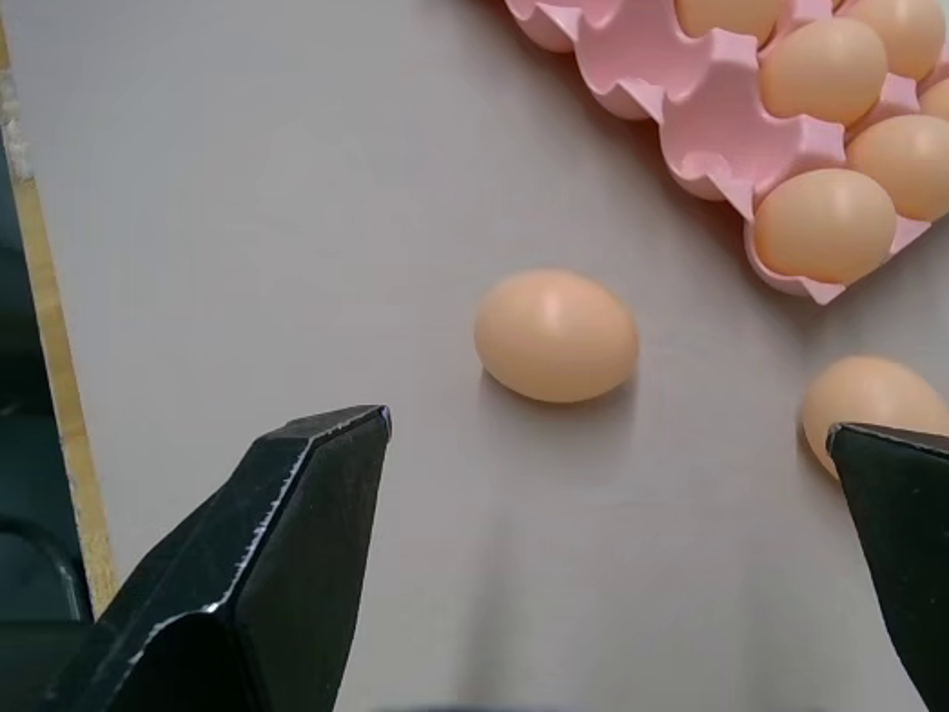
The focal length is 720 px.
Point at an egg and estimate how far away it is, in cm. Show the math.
Pixel: (870, 391)
Edges: (804, 427), (931, 387)
Size in pixels = √((931 − 804)² + (427 − 387)²) = 133 px
True size ≈ 3.8 cm
Depth = focal length × true size ÷ size in pixels = 720 × 3.8 ÷ 133 = 20.6 cm
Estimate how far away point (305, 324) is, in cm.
22.1
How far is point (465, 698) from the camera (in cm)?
17.8
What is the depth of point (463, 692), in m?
0.178
